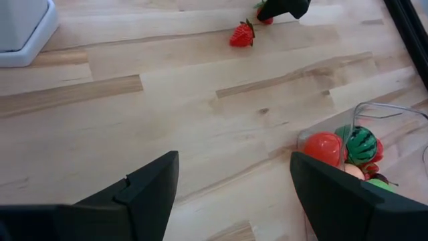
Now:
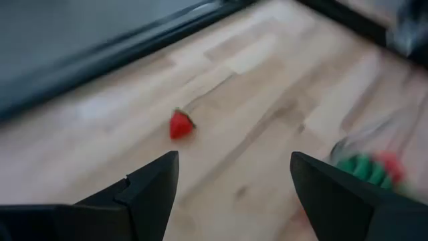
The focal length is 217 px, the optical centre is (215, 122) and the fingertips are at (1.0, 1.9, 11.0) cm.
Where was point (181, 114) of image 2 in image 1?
[249, 27]
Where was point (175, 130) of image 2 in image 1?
[236, 39]
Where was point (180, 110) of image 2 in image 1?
[250, 24]
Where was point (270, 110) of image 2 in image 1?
[311, 66]
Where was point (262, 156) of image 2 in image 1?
[289, 97]
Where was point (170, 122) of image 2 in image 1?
[237, 29]
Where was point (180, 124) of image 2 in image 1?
[244, 35]
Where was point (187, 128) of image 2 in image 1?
[246, 42]
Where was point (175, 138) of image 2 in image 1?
[233, 45]
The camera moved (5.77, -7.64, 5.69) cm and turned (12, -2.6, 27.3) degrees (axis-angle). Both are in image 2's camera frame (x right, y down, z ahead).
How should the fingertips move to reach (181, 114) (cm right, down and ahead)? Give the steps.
In image 1: (249, 27)
Lens distortion: small
With the camera's turn undone = (249, 27) rotated by (-12, 2.6, -27.3) degrees = (222, 69)
Parallax in y = 69 − 114 = -45 px
Pixels from centre = 69 − 122 = -53 px
Depth = (focal length × move down − pixels from centre × move ahead) ÷ parallax = (217 × (-7.64) − (-53) × 5.69) ÷ (-45) = (-1657.88 − (-301.57)) ÷ (-45) = -1356.31 ÷ (-45) = 30.1 cm
Right of the camera = (x − centre x) × depth ÷ focal length = (181 − 215) × 30.1 ÷ 217 = -4.7 cm
Down from the camera = (y − centre y) × depth ÷ focal length = (114 − 122) × 30.1 ÷ 217 = -1.1 cm
Offset = (right, down, depth) − fingertips = (-4.7, -1.1, 30.1) − (1.0, 1.9, 11.0) = (-5.7, -3.0, 19.1) cm
Between the fingers? no
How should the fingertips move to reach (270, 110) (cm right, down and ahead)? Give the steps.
In image 1: (311, 66)
Lens distortion: small
With the camera's turn undone = (311, 66) rotated by (-12, 2.6, -27.3) degrees = (292, 72)
Parallax in y = 72 − 110 = -38 px
Pixels from centre = 72 − 122 = -50 px
Depth = (focal length × move down − pixels from centre × move ahead) ÷ parallax = (217 × (-7.64) − (-50) × 5.69) ÷ (-38) = (-1657.88 − (-284.5)) ÷ (-38) = -1373.38 ÷ (-38) = 36.1 cm
Right of the camera = (x − centre x) × depth ÷ focal length = (270 − 215) × 36.1 ÷ 217 = 9.1 cm
Down from the camera = (y − centre y) × depth ÷ focal length = (110 − 122) × 36.1 ÷ 217 = -2.0 cm
Offset = (right, down, depth) − fingertips = (9.1, -2.0, 36.1) − (1.0, 1.9, 11.0) = (8.1, -3.9, 25.1) cm
Between the fingers? no
